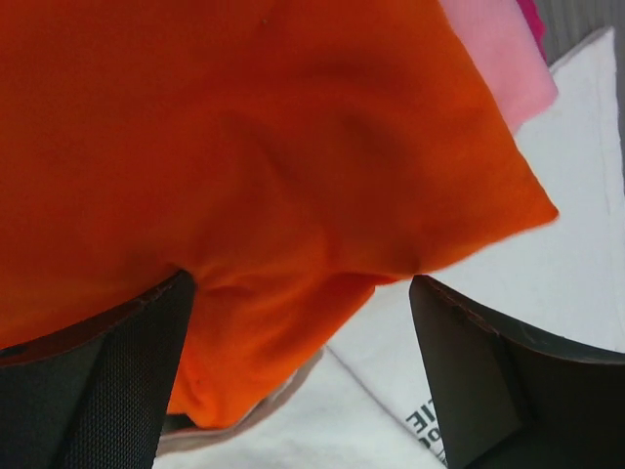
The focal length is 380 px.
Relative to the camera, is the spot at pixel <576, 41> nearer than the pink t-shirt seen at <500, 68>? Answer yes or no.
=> no
